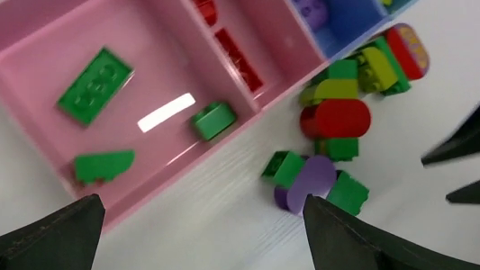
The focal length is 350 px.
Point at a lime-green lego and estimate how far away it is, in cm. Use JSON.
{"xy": [103, 166], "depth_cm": 28.2}
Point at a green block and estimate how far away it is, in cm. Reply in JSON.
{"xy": [103, 77], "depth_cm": 30.0}
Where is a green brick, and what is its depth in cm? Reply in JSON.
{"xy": [349, 194], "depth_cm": 34.6}
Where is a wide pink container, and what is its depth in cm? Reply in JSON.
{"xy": [121, 0], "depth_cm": 31.4}
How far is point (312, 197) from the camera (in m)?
0.140
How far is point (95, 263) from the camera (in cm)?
31.2
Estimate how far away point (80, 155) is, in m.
0.277
